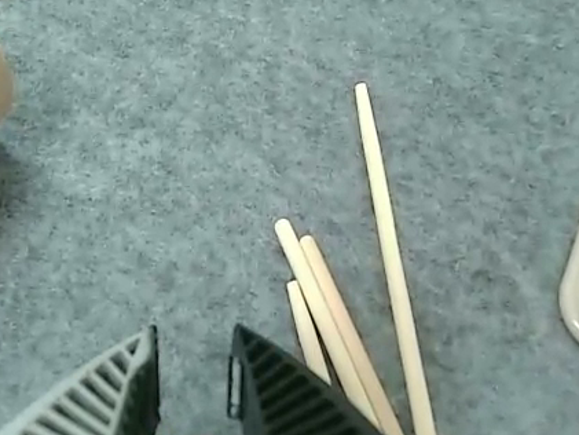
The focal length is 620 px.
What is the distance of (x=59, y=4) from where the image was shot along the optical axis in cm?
23.7

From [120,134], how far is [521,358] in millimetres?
157

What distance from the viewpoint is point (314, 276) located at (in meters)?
0.208

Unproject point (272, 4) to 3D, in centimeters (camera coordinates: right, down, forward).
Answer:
(-0.7, -8.6, 25.7)

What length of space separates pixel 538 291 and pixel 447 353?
0.141 feet

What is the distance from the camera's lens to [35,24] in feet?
0.758

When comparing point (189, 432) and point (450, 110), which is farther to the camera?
point (450, 110)

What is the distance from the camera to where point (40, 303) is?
7.42 inches

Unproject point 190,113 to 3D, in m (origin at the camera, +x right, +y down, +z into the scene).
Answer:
(-0.036, -0.038, 0.227)

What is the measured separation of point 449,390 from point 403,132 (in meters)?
0.097

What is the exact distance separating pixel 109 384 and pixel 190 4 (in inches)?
7.16

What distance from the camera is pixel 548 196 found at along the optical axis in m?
0.245

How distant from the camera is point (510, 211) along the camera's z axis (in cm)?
23.8

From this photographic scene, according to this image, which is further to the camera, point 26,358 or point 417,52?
point 417,52

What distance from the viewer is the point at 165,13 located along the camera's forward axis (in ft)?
0.803

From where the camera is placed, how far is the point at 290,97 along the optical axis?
0.784ft

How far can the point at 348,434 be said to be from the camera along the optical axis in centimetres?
9.7

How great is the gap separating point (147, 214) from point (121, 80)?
0.055 metres

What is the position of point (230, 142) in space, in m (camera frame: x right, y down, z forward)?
(-0.021, -0.027, 0.225)

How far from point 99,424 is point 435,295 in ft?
0.476
